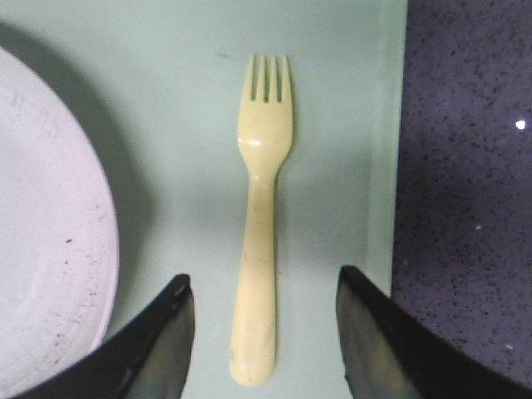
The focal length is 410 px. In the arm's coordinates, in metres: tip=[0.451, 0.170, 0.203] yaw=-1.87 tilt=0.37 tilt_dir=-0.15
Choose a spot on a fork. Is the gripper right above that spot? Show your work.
Fork: pixel (264, 116)
Where the gripper would land: (281, 256)
Offset right in the image ≈ -0.007 m
Offset up in the image ≈ 0.066 m
Image right, in the arm's axes = (cos(yaw), sin(yaw)) = (cos(-1.87), sin(-1.87)) = (-0.295, -0.956)
Image up, in the arm's axes = (-sin(yaw), cos(yaw)) = (0.956, -0.295)
Move = offset right · image right + offset up · image up = -0.007 · (-0.295, -0.956) + 0.066 · (0.956, -0.295) = (0.065, -0.013) m
Target = tip + move = (0.451, 0.170) + (0.065, -0.013) = (0.516, 0.157) m
Length of the move = √(0.065² + (-0.013)²) = 0.066 m
Lined up (within 0.02 m)? 0.066 ≥ 0.02, so no
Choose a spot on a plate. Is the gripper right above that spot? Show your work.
Plate: pixel (58, 224)
Where the gripper would land: (281, 256)
Offset right in the image ≈ -0.105 m
Offset up in the image ≈ 0.018 m
Image right, in the arm's axes = (cos(yaw), sin(yaw)) = (cos(-1.87), sin(-1.87)) = (-0.295, -0.956)
Image up, in the arm's axes = (-sin(yaw), cos(yaw)) = (0.956, -0.295)
Move = offset right · image right + offset up · image up = -0.105 · (-0.295, -0.956) + 0.018 · (0.956, -0.295) = (0.048, 0.095) m
Target = tip + move = (0.451, 0.170) + (0.048, 0.095) = (0.499, 0.265) m
Length of the move = √(0.048² + 0.095²) = 0.106 m
Lined up (within 0.02 m)? 0.106 ≥ 0.02, so no
